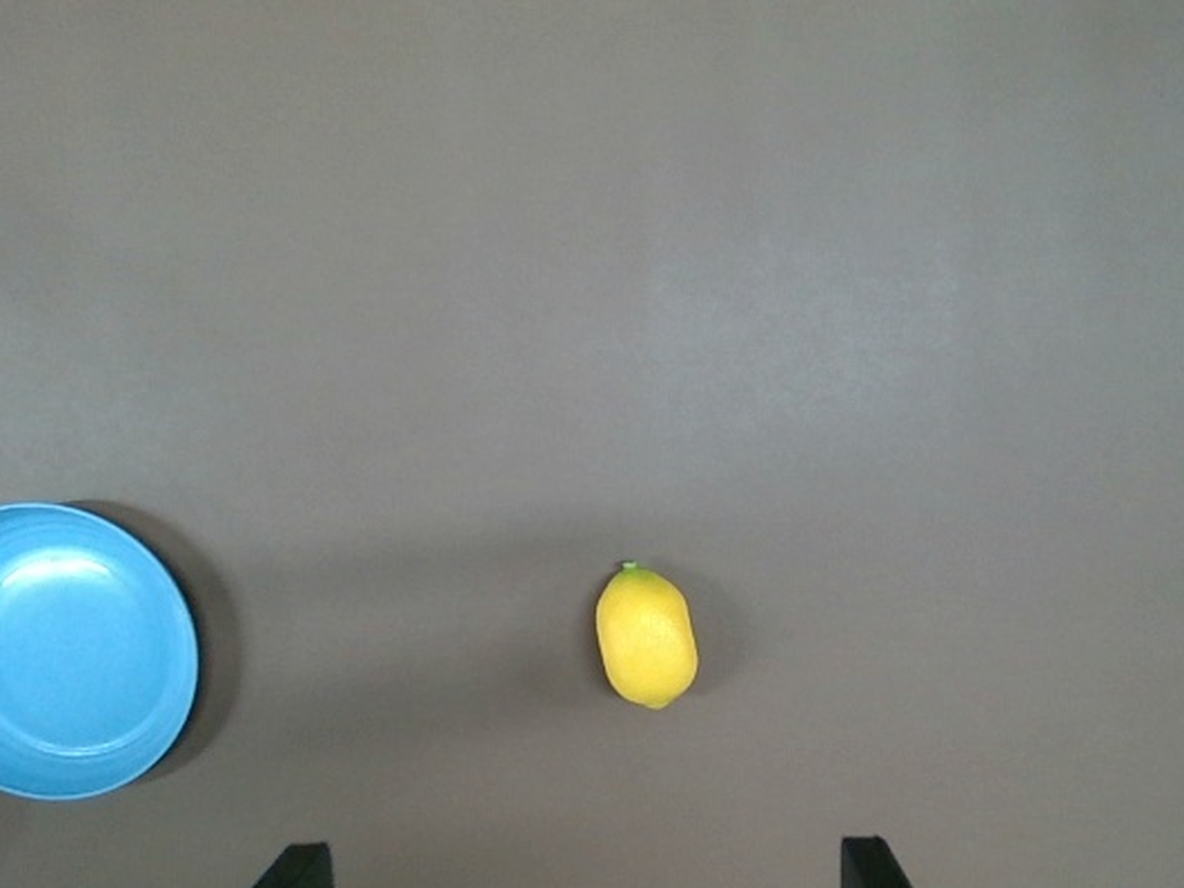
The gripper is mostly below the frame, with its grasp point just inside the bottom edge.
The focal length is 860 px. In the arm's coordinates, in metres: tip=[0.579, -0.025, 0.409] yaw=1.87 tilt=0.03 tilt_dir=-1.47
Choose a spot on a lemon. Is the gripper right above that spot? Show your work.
Lemon: at (644, 617)
Where the gripper would land: (643, 560)
Gap right in the picture ≈ 0.002 m
Gap up in the picture ≈ -0.029 m
Picture right, in the arm's axes = (cos(yaw), sin(yaw)) = (cos(1.87), sin(1.87)) = (-0.295, 0.956)
Picture up, in the arm's axes = (-sin(yaw), cos(yaw)) = (-0.956, -0.295)
Move = gap right × picture right + gap up × picture up = 0.002 × (-0.295, 0.956) + (-0.029) × (-0.956, -0.295) = (0.027, 0.010) m
Goal = tip + move = (0.579, -0.025) + (0.027, 0.010) = (0.606, -0.015) m
Distance to move = √(0.027² + 0.010²) = 0.029 m
Lined up (within 0.02 m)? 0.029 ≥ 0.02, so no
